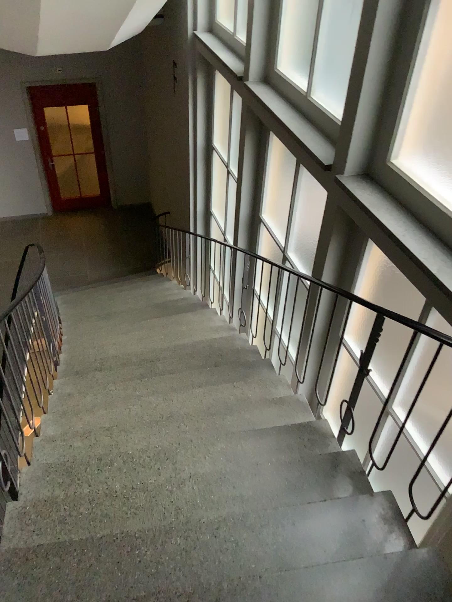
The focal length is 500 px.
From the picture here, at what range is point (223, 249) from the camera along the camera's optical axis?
485cm

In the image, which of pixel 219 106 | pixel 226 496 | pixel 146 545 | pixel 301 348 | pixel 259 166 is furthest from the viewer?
pixel 219 106

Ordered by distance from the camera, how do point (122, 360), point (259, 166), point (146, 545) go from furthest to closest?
point (259, 166) → point (122, 360) → point (146, 545)

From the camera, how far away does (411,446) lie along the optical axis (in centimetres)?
227

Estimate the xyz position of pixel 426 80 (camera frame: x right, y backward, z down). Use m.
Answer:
(0.93, -2.31, -0.99)

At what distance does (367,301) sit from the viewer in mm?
3068

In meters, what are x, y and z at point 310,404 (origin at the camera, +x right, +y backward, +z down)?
(0.53, -3.09, 0.68)

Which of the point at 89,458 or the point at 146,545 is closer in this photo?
the point at 146,545

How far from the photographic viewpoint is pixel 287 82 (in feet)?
12.1

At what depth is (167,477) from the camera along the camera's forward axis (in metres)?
2.35

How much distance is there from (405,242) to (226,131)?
2.93 metres

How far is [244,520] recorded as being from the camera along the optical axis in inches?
78.9

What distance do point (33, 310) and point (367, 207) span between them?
1.97 meters

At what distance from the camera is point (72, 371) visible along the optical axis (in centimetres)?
391

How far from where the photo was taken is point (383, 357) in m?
2.87

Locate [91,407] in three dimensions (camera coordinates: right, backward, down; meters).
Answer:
(-0.86, -3.24, 0.73)

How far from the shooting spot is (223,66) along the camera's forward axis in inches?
179

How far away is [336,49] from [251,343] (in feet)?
7.54

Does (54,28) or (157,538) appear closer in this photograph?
(157,538)

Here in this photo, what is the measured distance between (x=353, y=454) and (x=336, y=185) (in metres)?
1.44

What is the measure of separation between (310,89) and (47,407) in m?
2.75

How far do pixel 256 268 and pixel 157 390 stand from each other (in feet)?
4.61

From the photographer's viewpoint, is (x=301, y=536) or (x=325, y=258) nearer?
(x=301, y=536)
